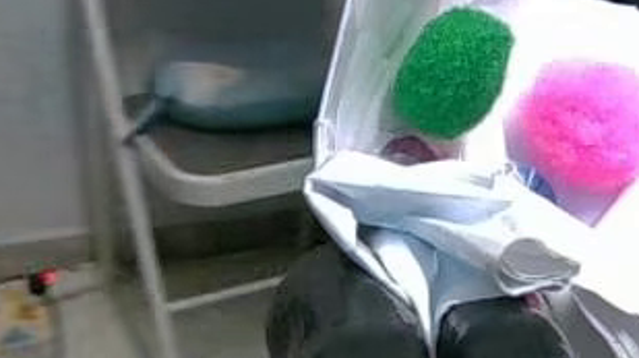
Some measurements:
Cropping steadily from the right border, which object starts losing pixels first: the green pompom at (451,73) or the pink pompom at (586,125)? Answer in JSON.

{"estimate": "the pink pompom"}

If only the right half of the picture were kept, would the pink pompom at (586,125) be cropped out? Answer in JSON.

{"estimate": "no"}

